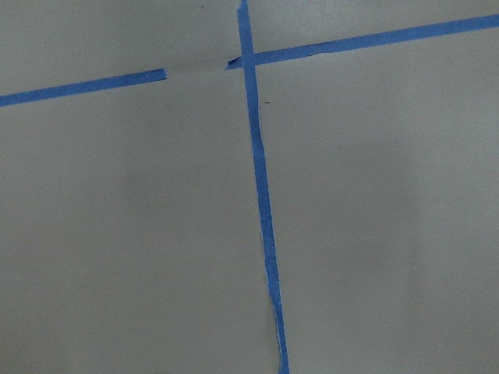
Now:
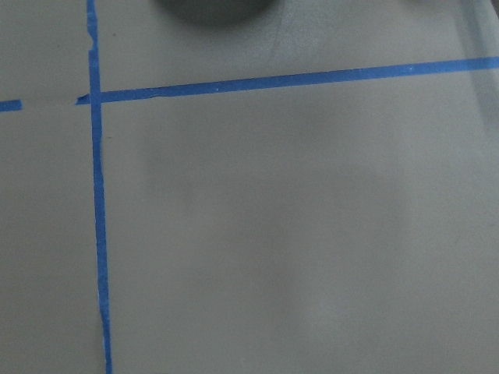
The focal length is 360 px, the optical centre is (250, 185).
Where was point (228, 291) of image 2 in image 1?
[417, 264]
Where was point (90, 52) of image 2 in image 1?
[238, 11]
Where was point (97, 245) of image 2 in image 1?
[262, 221]
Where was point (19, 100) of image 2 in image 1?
[162, 69]
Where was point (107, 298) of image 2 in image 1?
[277, 280]
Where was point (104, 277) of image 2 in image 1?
[272, 257]
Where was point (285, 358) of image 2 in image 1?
[490, 336]
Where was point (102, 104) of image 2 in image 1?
[256, 67]
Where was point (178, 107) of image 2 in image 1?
[343, 63]
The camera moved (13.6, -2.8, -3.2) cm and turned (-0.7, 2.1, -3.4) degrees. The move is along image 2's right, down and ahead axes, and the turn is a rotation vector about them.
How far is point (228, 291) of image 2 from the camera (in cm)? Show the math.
In image 1: (417, 264)
Lens distortion: small
With the camera's turn undone = (417, 264) rotated by (0.7, -2.1, 3.4) degrees = (396, 267)
Disparity in x = 396 − 228 = 168 px
Pixels from centre = 396 − 250 = 146 px
Depth = (focal length × move right − pixels from centre × move ahead) ÷ disparity = (360 × 13.6 − 146 × (-3.2)) ÷ 168 = (4896 − (-467.2)) ÷ 168 = 5363.2 ÷ 168 = 31.9 cm
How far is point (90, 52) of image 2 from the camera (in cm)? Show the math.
In image 1: (238, 11)
Lens distortion: small
With the camera's turn undone = (238, 11) rotated by (0.7, -2.1, 3.4) degrees = (235, 4)
Disparity in x = 235 − 90 = 145 px
Pixels from centre = 235 − 250 = -15 px
Depth = (focal length × move right − pixels from centre × move ahead) ÷ disparity = (360 × 13.6 − (-15) × (-3.2)) ÷ 145 = (4896 − 48) ÷ 145 = 4848 ÷ 145 = 33.4 cm
